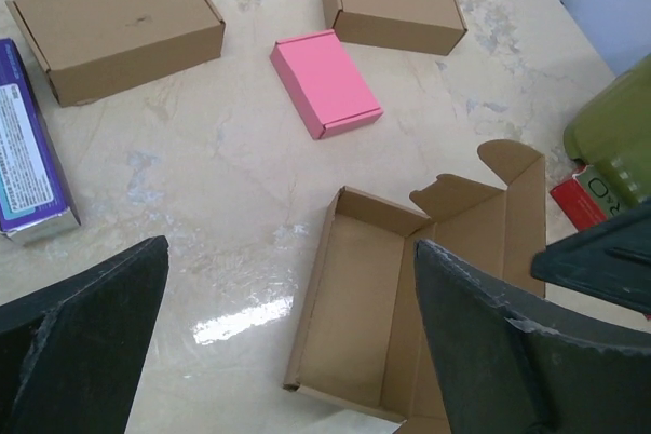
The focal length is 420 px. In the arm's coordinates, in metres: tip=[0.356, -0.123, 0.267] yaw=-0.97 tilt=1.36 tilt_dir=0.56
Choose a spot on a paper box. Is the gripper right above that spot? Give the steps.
Paper box: pixel (333, 98)
Going straight down, the gripper lands at: (232, 346)
Gap right in the image: about 0.086 m
Gap up in the image: about 0.262 m
Image right, in the arm's axes = (cos(yaw), sin(yaw)) = (cos(-0.97), sin(-0.97)) = (0.565, -0.825)
Image up, in the arm's axes = (-sin(yaw), cos(yaw)) = (0.825, 0.565)
Move = gap right * image right + gap up * image up = 0.086 * (0.565, -0.825) + 0.262 * (0.825, 0.565) = (0.265, 0.077) m
New position = tip + move = (0.356, -0.123) + (0.265, 0.077) = (0.621, -0.046) m
Length of the move = sqrt(0.265^2 + 0.077^2) = 0.276 m
Lined up (within 0.02 m)? 0.276 >= 0.02, so no
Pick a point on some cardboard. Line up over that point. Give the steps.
Cardboard: pixel (360, 355)
Going straight down, the gripper lands at: (232, 346)
Gap right in the image: about 0.116 m
Gap up in the image: about -0.003 m
Image right, in the arm's axes = (cos(yaw), sin(yaw)) = (cos(-0.97), sin(-0.97)) = (0.565, -0.825)
Image up, in the arm's axes = (-sin(yaw), cos(yaw)) = (0.825, 0.565)
Move = gap right * image right + gap up * image up = 0.116 * (0.565, -0.825) + (-0.003) * (0.825, 0.565) = (0.063, -0.097) m
New position = tip + move = (0.356, -0.123) + (0.063, -0.097) = (0.419, -0.220) m
Length of the move = sqrt(0.063^2 + (-0.097)^2) = 0.116 m
Lined up already (within 0.02 m)? 0.116 >= 0.02, so no
